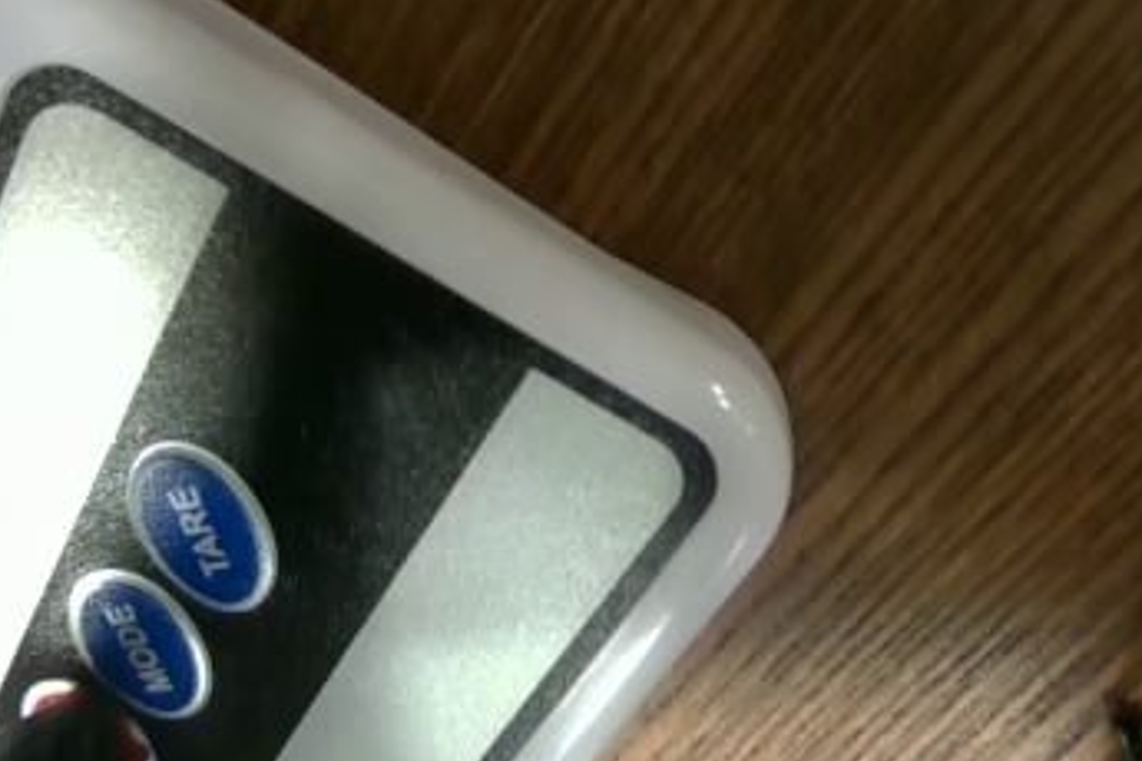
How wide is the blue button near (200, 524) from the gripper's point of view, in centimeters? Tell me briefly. I'd say 1.5 centimeters.
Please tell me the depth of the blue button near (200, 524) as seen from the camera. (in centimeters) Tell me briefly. 8.5 centimeters, roughly.
